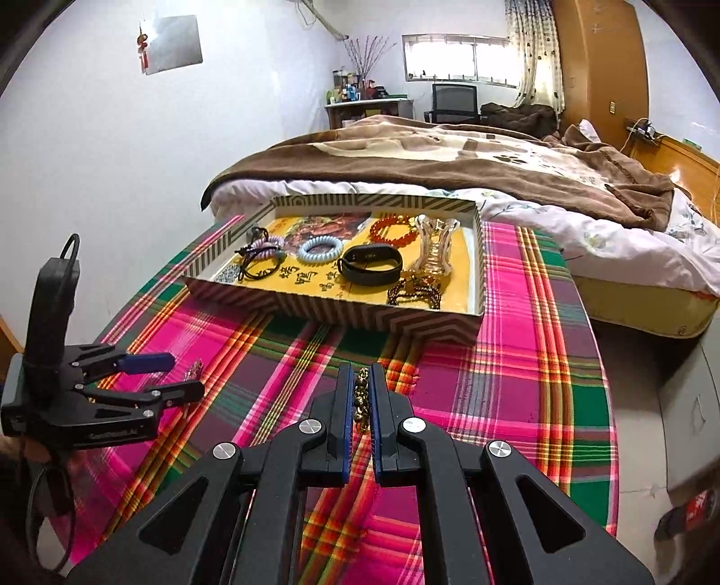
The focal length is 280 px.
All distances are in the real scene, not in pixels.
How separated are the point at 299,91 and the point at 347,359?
8.083 feet

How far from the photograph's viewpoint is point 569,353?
184 mm

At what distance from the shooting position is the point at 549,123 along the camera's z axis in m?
1.53

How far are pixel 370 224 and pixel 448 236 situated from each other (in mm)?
151

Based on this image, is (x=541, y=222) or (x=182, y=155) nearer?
(x=541, y=222)

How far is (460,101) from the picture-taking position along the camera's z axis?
1.95 meters

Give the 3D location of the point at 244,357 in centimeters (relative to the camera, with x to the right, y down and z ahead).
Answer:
(-10.1, 4.9, 22.8)

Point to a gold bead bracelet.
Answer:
[362,398]

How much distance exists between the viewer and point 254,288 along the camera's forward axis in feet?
0.80

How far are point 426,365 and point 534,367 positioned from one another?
3.56 inches

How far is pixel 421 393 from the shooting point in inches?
7.26

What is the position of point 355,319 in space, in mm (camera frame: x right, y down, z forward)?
(-2, 14, 228)

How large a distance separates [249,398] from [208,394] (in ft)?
0.14

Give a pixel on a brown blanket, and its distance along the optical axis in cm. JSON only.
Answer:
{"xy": [450, 162], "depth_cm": 75.5}

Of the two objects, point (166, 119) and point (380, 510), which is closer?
point (380, 510)

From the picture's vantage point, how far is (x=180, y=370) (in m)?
0.22

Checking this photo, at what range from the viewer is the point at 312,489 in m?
0.14

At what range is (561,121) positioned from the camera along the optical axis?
1547 mm

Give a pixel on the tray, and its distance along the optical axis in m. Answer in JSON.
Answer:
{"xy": [360, 315], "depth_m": 0.222}

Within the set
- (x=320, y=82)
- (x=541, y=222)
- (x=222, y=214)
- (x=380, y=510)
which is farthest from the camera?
(x=320, y=82)
